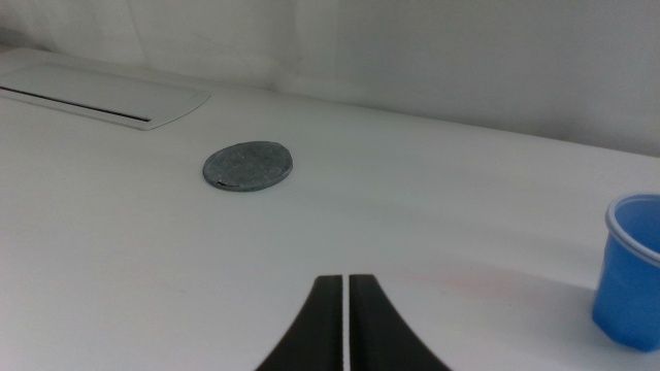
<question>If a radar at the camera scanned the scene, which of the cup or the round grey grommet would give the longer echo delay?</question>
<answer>The round grey grommet</answer>
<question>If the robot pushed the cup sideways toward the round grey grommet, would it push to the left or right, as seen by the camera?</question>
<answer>Left</answer>
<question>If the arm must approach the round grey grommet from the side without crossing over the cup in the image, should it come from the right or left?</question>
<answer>Left</answer>
